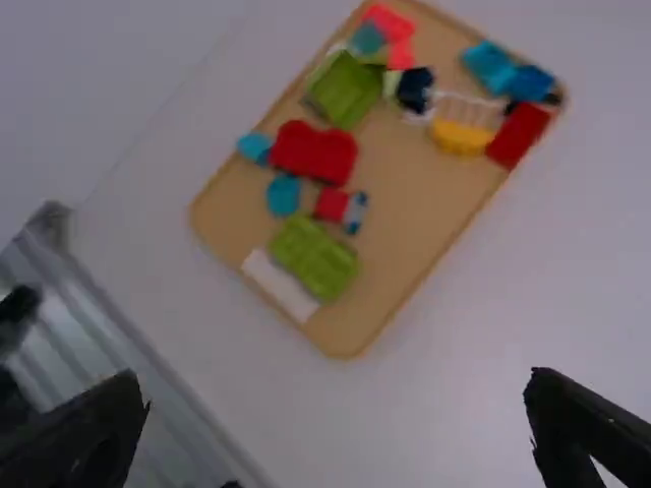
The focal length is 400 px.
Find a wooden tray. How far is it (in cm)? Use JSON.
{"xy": [409, 225], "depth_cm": 42.4}
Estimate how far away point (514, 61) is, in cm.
42.9
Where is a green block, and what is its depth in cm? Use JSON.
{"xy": [313, 255], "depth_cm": 41.4}
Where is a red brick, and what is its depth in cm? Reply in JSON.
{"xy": [518, 133], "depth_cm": 40.0}
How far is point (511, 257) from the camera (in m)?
0.400
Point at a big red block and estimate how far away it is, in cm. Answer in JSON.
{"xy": [313, 154], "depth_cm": 43.3}
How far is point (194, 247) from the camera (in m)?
0.471
